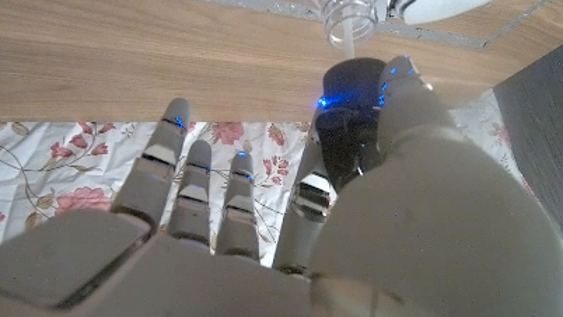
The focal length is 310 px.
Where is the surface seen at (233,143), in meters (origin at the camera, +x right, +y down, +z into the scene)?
(-0.089, -0.023, 0.586)

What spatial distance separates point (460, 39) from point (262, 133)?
37.5cm

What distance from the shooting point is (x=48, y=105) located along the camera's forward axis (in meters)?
0.440

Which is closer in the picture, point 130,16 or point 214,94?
point 130,16

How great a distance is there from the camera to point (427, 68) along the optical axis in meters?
0.603

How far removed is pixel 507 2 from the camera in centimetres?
48.6

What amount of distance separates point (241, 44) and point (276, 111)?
0.644 ft

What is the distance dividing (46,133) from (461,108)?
0.915 m

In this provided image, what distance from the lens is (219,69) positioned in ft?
1.506

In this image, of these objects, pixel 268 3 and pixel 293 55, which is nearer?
pixel 268 3

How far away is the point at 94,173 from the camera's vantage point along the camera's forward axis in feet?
1.558

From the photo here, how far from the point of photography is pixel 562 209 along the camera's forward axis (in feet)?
5.009

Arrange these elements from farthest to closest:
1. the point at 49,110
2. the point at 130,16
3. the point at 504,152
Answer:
the point at 504,152, the point at 49,110, the point at 130,16

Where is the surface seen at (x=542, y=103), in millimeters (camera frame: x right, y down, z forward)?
(1329, -255, 1611)

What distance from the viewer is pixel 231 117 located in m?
0.587

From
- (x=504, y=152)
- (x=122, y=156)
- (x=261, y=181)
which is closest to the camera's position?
(x=122, y=156)

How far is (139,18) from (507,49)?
64.9 cm

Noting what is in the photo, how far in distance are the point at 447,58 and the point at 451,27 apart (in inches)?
3.76

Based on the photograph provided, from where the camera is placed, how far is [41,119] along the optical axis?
0.463m

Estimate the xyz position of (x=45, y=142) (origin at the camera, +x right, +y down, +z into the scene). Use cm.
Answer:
(-34.8, -2.0, 46.8)

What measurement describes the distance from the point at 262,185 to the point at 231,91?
0.524 feet

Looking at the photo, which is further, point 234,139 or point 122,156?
point 234,139

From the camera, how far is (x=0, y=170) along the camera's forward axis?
16.97 inches
